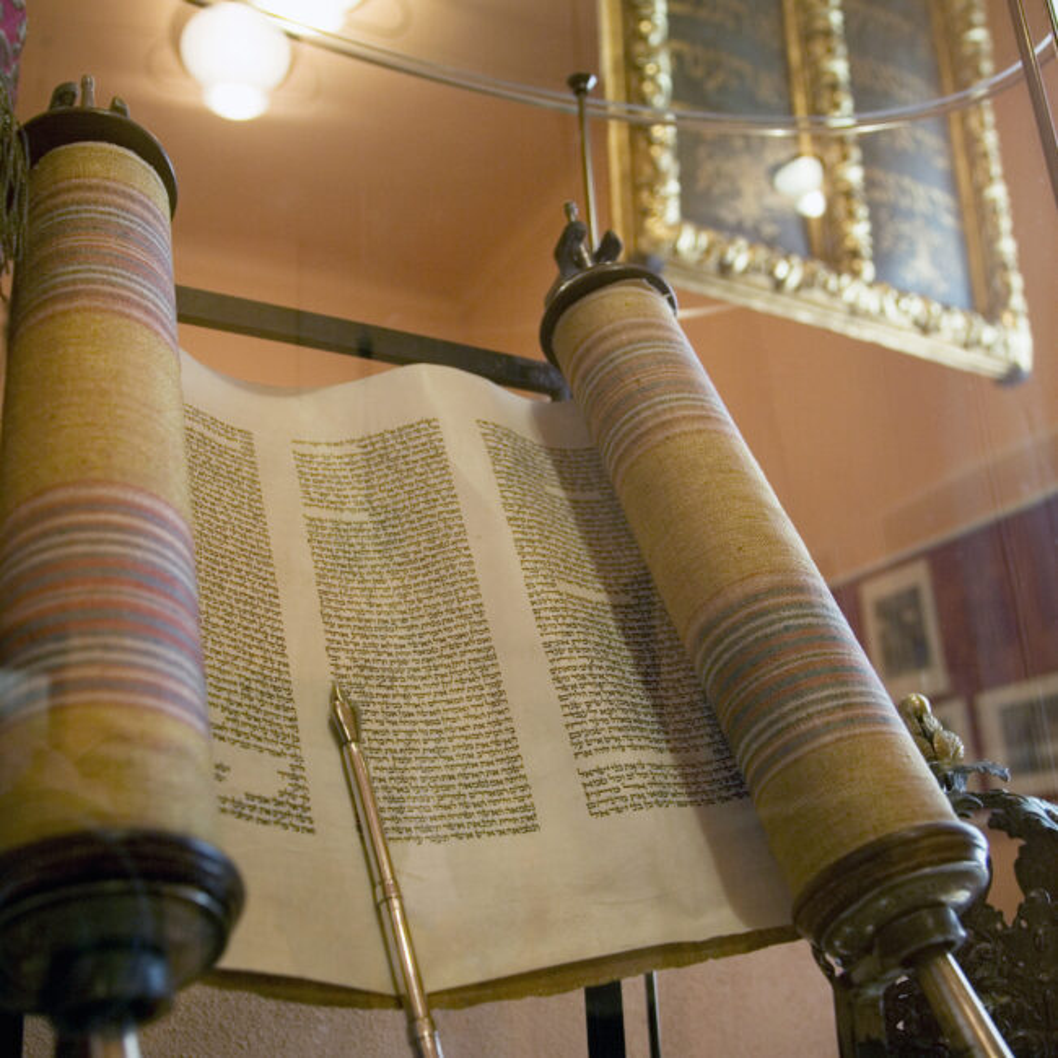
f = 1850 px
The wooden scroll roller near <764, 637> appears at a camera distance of 4.4 feet.
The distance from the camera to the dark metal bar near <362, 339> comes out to 5.8 feet.
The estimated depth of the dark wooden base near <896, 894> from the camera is 4.0 feet.
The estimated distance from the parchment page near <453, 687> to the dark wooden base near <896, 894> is 1.2 feet.
